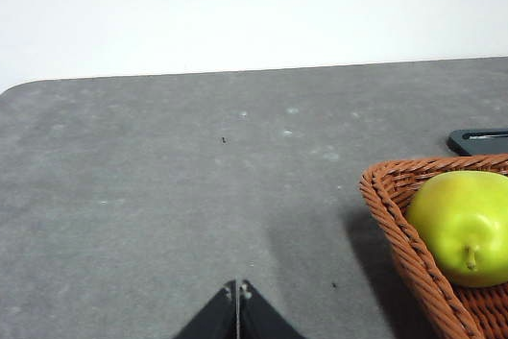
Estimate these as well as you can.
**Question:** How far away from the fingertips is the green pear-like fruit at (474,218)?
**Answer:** Approx. 164 mm

